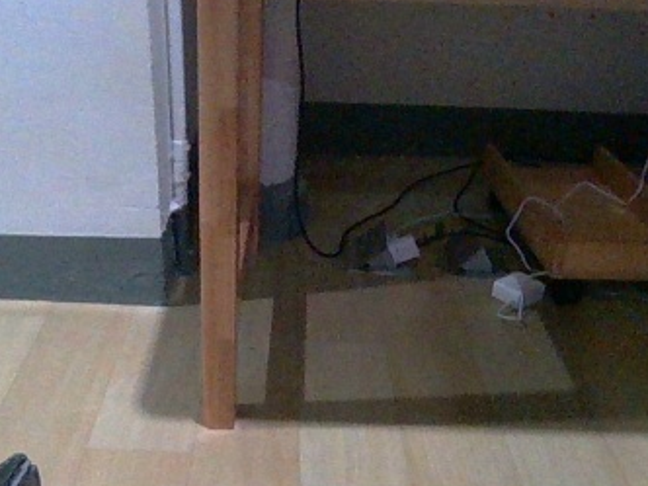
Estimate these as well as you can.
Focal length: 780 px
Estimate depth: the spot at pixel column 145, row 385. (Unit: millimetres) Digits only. 972
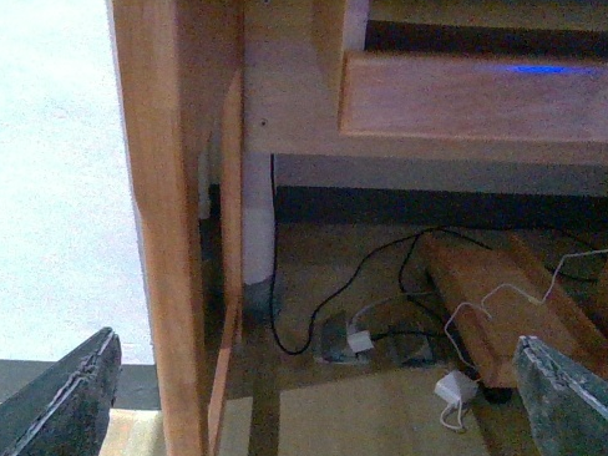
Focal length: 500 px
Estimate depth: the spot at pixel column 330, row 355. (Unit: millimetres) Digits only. 1057
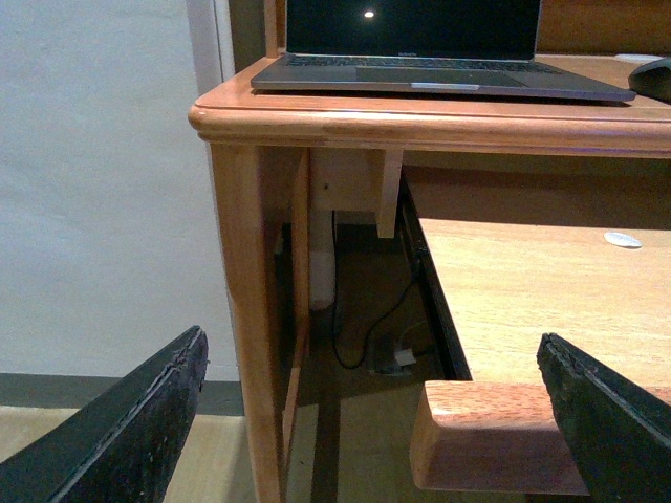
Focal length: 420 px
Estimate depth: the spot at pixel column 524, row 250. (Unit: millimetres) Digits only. 301
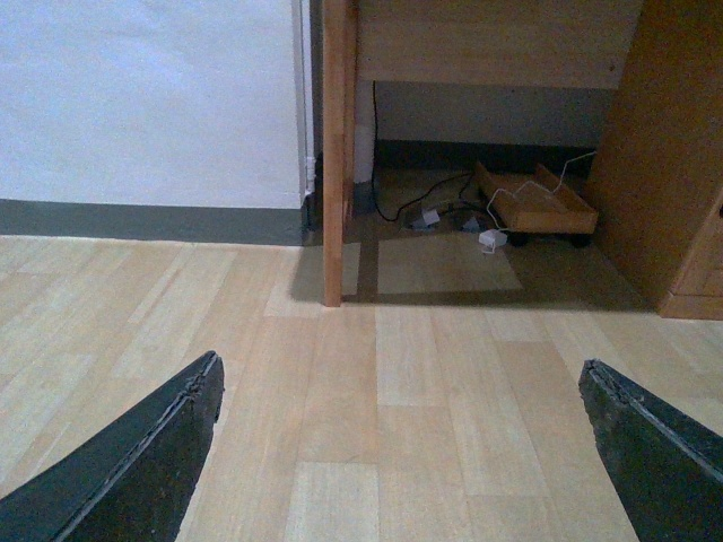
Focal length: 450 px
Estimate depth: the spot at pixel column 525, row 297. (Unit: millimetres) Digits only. 1060
